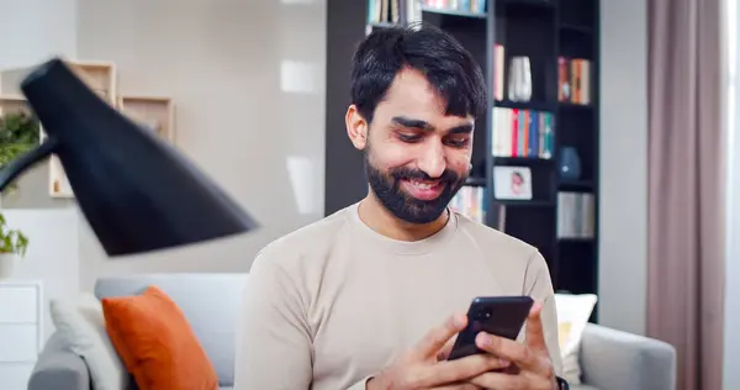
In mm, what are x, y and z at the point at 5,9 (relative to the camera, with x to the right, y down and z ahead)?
(-1671, -851, 3500)

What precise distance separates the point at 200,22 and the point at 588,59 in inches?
80.1

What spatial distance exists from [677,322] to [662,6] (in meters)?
1.43

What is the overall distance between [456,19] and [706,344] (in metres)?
1.86

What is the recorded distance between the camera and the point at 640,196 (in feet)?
12.4

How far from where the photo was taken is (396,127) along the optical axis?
1182 mm

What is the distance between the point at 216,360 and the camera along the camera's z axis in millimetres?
2742

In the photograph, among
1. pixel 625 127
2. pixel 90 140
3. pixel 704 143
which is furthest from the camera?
pixel 625 127

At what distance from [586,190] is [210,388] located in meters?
2.45

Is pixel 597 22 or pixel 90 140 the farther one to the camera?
pixel 597 22

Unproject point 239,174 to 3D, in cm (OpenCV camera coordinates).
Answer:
(-62, -10, 362)

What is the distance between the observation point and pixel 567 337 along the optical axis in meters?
2.90

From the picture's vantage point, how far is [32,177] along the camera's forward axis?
3.48m

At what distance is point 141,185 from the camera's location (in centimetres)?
43

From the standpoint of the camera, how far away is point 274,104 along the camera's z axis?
3643mm

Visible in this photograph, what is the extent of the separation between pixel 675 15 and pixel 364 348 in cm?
287

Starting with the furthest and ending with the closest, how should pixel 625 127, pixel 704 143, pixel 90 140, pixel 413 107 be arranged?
pixel 625 127, pixel 704 143, pixel 413 107, pixel 90 140

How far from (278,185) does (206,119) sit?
0.46 m

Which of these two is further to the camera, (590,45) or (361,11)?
(590,45)

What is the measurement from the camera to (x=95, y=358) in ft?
7.13

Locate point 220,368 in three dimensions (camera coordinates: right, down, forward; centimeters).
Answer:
(-54, 62, 275)

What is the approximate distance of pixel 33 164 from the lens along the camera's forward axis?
43 cm
